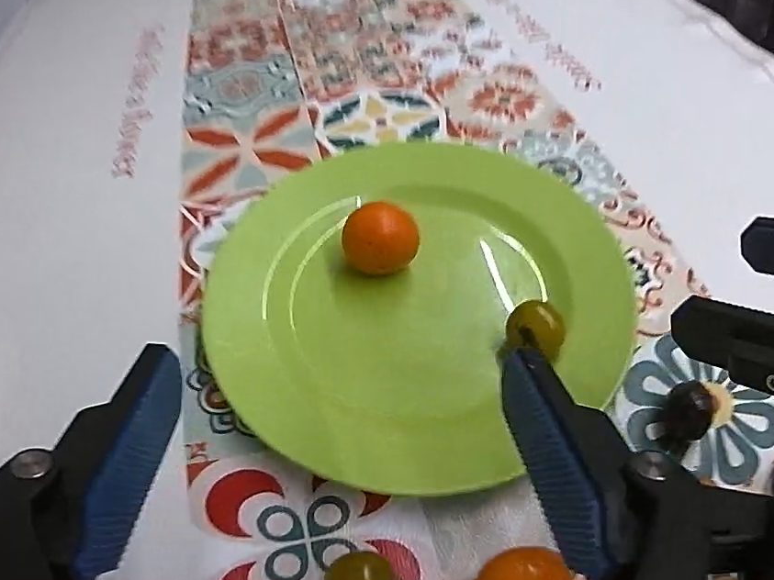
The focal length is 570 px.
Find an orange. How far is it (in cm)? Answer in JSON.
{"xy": [381, 236], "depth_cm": 28.6}
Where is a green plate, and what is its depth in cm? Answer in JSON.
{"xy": [371, 381], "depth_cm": 25.9}
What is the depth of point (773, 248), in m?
0.142
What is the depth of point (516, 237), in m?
0.313
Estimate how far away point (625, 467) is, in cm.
7.4
